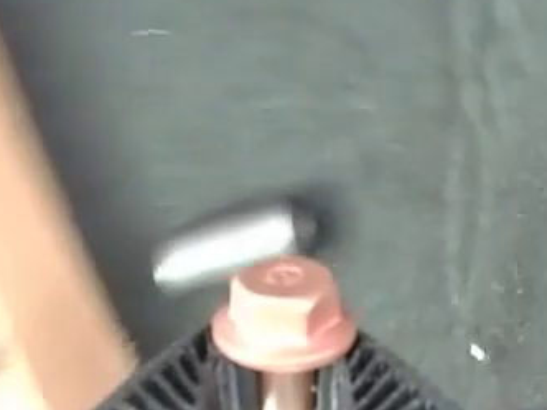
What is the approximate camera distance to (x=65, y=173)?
0.731ft

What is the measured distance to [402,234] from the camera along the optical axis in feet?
0.62

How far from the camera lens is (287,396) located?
12.0 centimetres

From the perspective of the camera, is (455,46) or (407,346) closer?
(455,46)

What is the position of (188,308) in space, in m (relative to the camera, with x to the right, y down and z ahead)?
(-0.025, 0.031, 0.225)

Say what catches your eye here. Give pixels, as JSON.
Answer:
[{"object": "open box", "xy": [32, 224]}, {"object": "held bolt", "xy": [284, 312]}]

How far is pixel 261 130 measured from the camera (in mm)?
194

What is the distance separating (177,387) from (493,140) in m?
0.10

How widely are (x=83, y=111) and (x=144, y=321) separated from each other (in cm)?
6.6

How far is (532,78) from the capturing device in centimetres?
16.3

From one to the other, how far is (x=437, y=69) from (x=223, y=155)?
0.203ft

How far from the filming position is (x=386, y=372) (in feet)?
0.36

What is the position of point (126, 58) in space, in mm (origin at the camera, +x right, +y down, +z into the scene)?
(-38, -38, 201)

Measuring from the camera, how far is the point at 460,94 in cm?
17.1

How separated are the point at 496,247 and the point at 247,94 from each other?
7.4 centimetres

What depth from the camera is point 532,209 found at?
17.4 cm

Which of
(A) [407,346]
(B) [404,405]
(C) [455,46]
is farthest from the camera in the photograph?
(A) [407,346]
